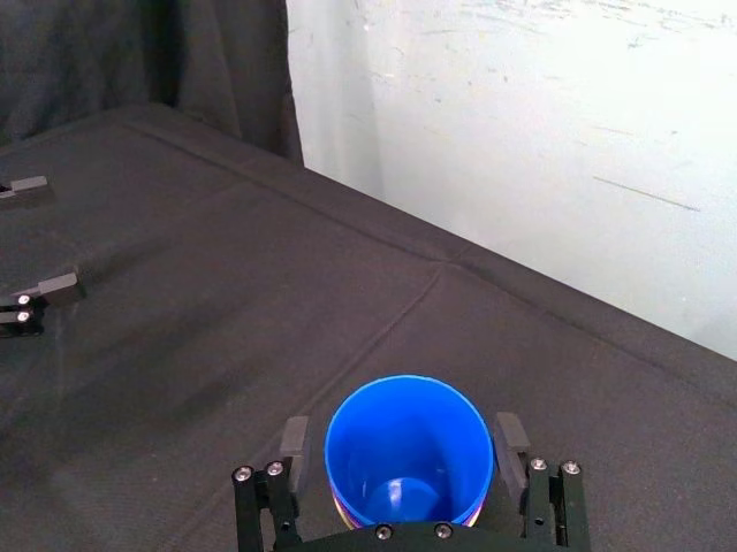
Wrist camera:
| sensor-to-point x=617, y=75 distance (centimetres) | 49.7 |
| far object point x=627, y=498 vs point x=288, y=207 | point x=288, y=207 |
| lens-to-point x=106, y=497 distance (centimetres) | 26.6 |
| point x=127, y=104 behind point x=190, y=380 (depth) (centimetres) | 37.0 |
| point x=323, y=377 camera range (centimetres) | 32.2 |
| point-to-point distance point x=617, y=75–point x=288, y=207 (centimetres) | 39.0 |
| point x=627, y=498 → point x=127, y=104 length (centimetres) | 79.2 |
